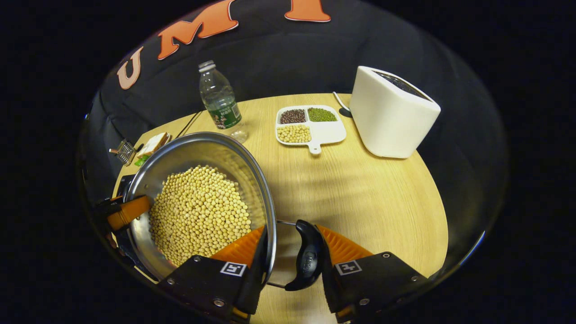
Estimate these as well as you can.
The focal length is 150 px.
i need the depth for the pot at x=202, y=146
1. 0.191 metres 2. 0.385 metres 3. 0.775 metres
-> 1. 0.191 metres
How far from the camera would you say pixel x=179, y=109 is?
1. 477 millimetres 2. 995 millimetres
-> 1. 477 millimetres
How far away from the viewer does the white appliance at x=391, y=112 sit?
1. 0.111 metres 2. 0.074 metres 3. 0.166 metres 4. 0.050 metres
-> 3. 0.166 metres
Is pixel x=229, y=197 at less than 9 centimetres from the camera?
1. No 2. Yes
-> 1. No
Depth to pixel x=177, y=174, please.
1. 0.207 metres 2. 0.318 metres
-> 1. 0.207 metres
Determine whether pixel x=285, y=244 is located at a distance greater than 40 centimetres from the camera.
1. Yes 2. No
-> 2. No
